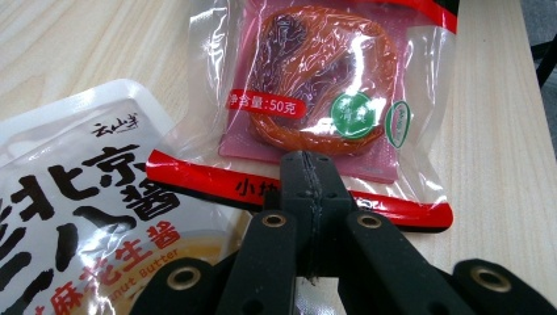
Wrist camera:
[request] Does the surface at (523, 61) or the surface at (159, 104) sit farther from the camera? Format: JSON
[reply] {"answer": "surface at (523, 61)"}
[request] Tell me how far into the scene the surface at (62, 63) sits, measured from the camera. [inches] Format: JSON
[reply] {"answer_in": 5.1}
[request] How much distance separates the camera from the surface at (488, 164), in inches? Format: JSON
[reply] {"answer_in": 5.0}
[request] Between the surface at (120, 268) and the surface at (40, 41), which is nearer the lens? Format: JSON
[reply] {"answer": "surface at (120, 268)"}
